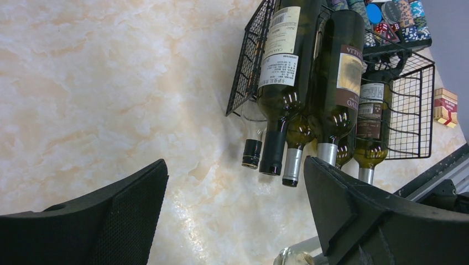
Could you work out how far sideways the hand needs to shift to line up with the wine bottle seen at <288, 57>? Write numbers in words.

right: seven centimetres

Would the hand remain short of the wine bottle seen at <288, 57> following a 9 centimetres forward move along its axis? Return a boolean.

true

